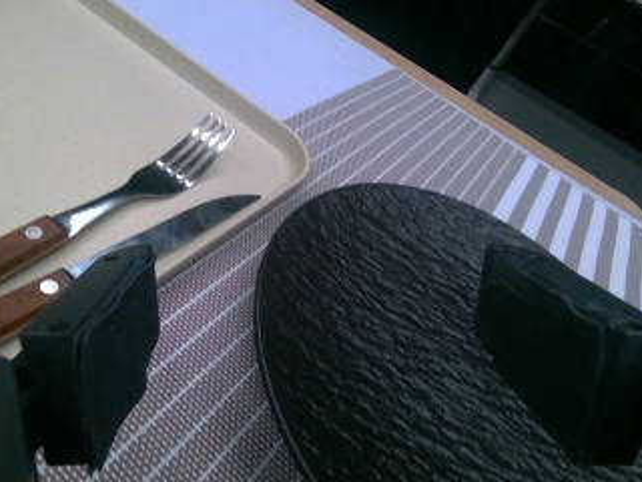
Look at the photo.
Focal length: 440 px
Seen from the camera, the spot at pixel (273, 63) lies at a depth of 35.6 cm.
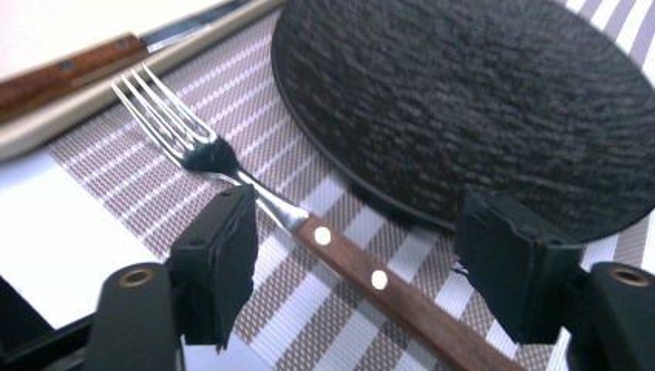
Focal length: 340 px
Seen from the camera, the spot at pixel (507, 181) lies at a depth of 15.7 cm.
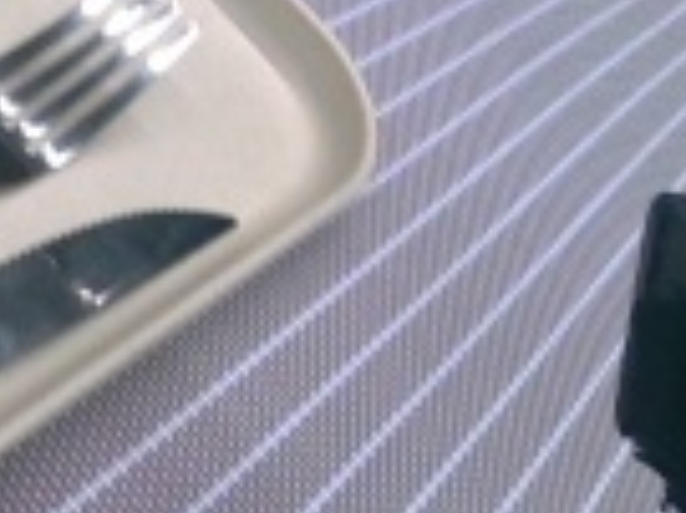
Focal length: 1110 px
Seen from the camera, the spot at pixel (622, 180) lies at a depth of 32.0 cm.
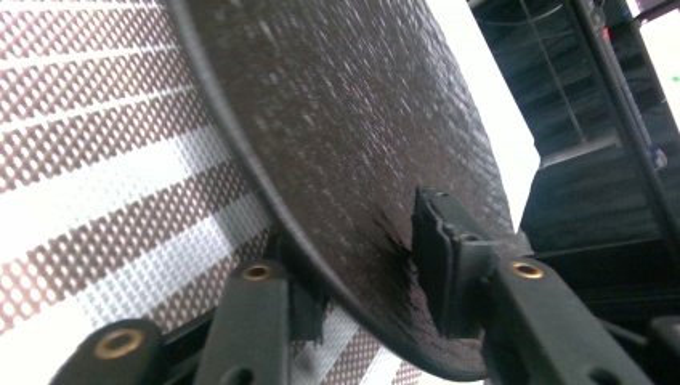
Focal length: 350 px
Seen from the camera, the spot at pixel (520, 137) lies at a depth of 36.7 cm.
